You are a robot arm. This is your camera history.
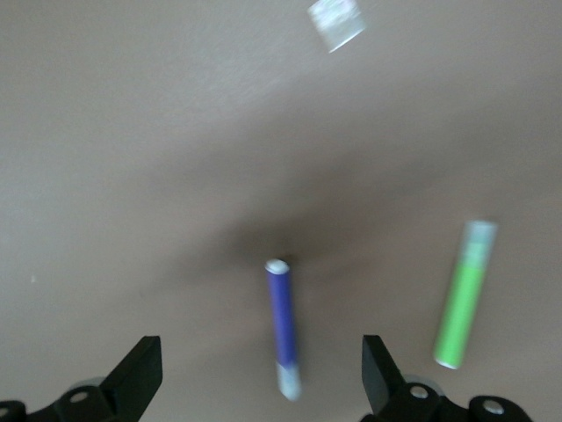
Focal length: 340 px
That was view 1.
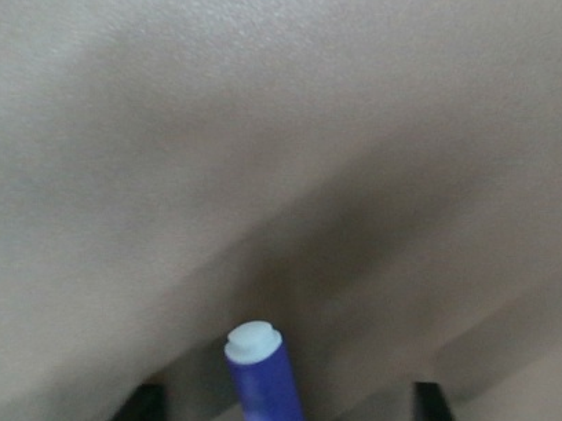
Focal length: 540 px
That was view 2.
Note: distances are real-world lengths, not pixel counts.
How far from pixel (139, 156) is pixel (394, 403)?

The direct distance between pixel (394, 403) and pixel (139, 156) works out to 3.8 in.

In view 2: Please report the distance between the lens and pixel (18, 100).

The depth at pixel (18, 100) is 4.9 in.

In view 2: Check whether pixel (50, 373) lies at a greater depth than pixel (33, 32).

yes

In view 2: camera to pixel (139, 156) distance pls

Pixel (139, 156) sits 5.1 in from the camera.

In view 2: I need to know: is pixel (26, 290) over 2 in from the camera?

yes

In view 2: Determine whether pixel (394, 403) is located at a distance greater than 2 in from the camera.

yes

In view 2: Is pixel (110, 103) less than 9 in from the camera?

yes

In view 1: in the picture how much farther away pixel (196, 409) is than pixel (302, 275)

The front-to-back separation from pixel (302, 275) back to pixel (196, 409) is 1.9 in.

